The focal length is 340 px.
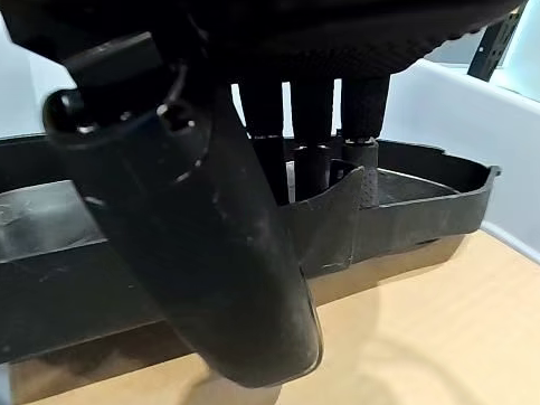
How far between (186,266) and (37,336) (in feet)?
0.21

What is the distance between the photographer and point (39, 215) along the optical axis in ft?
0.55

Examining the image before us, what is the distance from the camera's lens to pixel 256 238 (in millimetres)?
70

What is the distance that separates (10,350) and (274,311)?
0.262 ft

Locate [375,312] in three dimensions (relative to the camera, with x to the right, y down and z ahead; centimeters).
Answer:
(5.6, 5.8, 17.7)

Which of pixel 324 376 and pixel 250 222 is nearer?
pixel 250 222

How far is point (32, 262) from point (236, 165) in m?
0.07

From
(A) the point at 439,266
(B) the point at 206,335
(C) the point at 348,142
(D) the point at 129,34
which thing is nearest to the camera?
(D) the point at 129,34

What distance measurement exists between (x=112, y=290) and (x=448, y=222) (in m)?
0.14

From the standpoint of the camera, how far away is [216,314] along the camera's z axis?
75 mm

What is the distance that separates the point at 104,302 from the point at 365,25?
9.9cm

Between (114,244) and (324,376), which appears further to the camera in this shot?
(324,376)

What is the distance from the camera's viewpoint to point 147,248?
0.07 m

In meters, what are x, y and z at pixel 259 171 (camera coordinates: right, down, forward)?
(-0.002, -0.007, 0.072)

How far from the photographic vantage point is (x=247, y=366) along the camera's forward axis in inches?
3.41

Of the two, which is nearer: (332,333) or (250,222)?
(250,222)

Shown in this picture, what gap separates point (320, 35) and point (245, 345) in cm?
6.9

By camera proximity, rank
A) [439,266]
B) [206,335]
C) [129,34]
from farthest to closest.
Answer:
[439,266] → [206,335] → [129,34]

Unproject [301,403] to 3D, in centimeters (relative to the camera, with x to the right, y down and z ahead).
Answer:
(1.3, 8.1, 13.6)

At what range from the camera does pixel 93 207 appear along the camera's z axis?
6.2cm

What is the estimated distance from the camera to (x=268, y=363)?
0.286 ft

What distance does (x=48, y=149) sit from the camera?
0.598ft

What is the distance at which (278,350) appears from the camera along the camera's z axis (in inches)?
3.40
